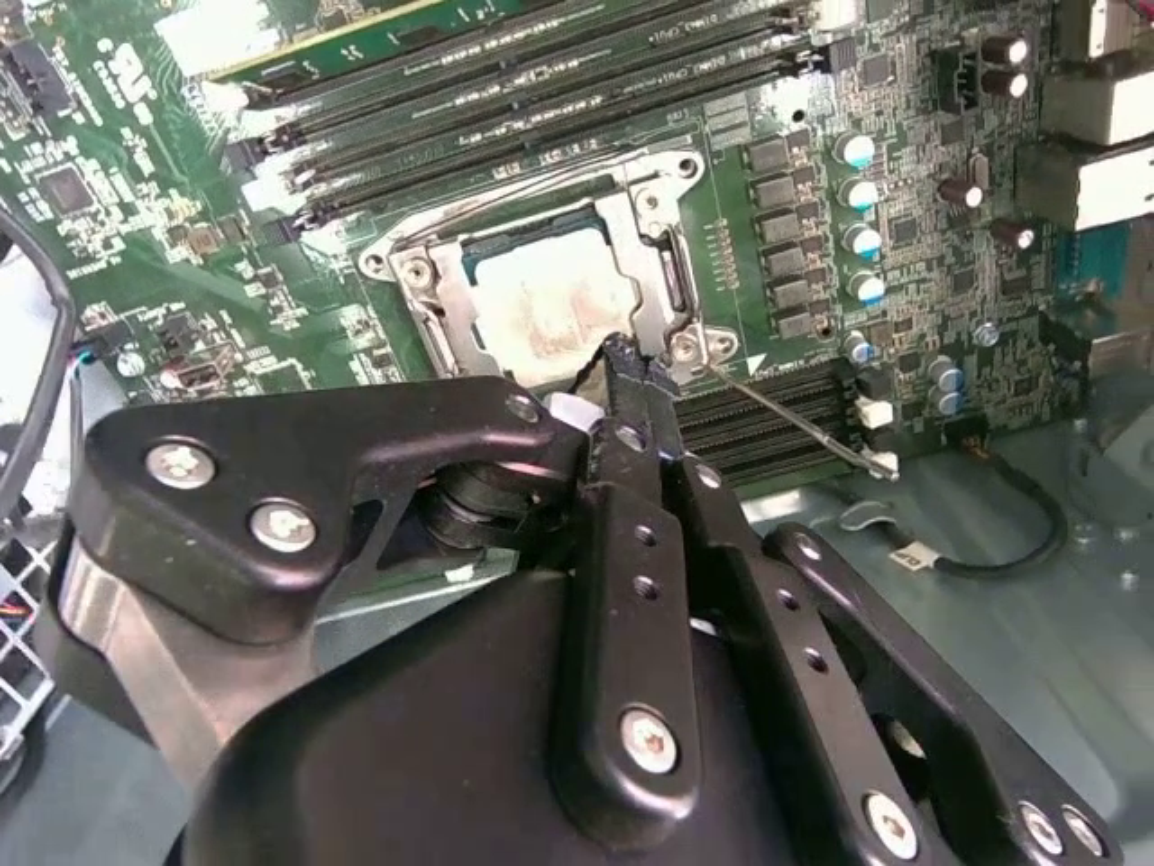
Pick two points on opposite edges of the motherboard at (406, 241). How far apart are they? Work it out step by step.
Physical size ≈ 30.0 cm
Endpoints: (45, 241), (1075, 241)
Size in pixels = 1075 − 45 = 1030 px
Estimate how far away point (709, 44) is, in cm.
18.1
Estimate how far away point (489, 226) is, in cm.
20.2
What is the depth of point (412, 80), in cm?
18.3
